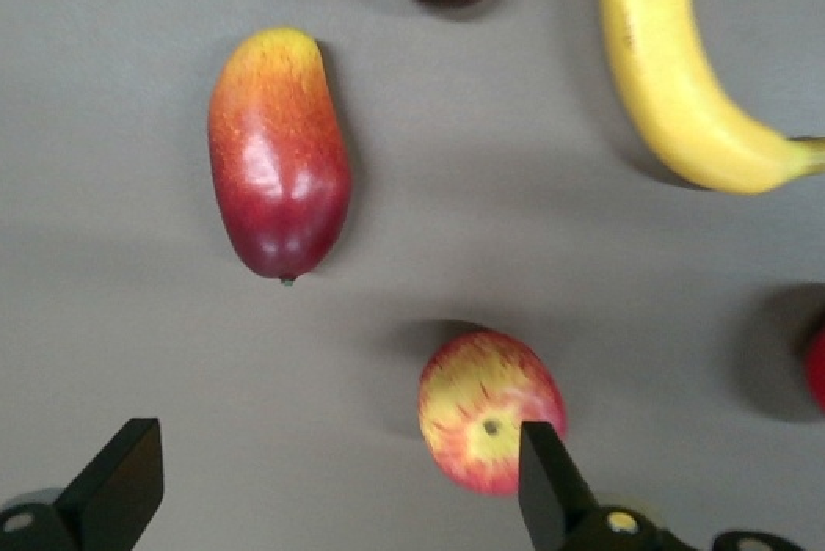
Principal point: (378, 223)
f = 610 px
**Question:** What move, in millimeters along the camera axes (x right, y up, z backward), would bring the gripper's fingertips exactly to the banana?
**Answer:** [149, 114, -112]

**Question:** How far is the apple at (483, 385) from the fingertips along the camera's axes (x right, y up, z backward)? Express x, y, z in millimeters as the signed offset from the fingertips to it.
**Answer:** [59, -12, -116]

